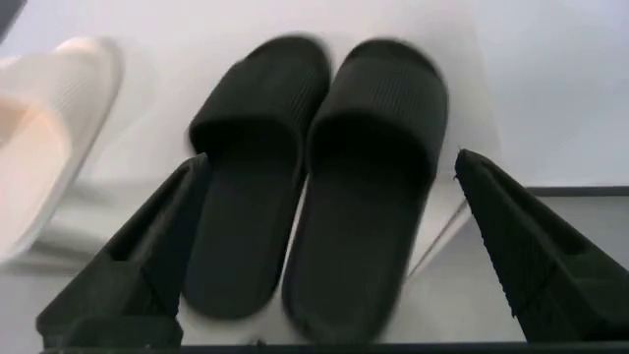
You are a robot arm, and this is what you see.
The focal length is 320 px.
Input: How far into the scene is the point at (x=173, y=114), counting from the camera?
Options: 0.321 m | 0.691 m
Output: 0.321 m
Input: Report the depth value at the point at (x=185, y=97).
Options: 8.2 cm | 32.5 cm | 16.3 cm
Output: 32.5 cm
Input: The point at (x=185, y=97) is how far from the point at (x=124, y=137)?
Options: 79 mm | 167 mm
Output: 79 mm
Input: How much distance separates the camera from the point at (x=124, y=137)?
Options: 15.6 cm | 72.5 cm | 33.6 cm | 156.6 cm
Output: 33.6 cm
